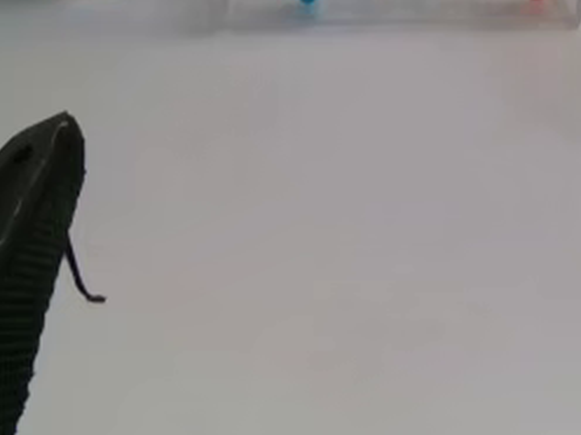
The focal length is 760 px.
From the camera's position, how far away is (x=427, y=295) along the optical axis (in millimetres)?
320

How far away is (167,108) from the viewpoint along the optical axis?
0.418 m

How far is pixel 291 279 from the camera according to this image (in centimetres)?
32.8

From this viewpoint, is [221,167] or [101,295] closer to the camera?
[101,295]

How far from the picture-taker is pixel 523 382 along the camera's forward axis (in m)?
0.289

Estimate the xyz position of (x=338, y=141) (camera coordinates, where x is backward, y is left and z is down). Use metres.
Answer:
(-0.394, -0.025, -0.040)

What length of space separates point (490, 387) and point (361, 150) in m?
0.146

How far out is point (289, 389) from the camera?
0.951ft

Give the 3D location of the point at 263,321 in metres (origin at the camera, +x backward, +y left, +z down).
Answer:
(-0.313, 0.011, 0.042)

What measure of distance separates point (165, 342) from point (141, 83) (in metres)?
0.185

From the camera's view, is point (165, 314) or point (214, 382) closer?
point (214, 382)

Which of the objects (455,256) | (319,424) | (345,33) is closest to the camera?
(319,424)

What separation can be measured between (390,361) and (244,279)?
72mm

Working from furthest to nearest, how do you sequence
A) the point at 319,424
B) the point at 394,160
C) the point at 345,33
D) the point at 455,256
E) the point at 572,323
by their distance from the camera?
the point at 345,33 → the point at 394,160 → the point at 455,256 → the point at 572,323 → the point at 319,424

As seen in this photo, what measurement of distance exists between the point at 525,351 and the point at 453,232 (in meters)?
0.068

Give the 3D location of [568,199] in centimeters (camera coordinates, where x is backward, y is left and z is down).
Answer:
(-35.9, -13.2, -0.9)

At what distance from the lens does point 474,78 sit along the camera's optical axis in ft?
1.416

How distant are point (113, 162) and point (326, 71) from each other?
136 millimetres

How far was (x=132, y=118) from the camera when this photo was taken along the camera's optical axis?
0.412 m

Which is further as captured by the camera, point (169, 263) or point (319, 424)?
point (169, 263)

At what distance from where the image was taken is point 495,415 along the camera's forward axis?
0.916 feet

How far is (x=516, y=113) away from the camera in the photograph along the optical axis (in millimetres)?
407

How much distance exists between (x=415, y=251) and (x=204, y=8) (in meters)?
0.247
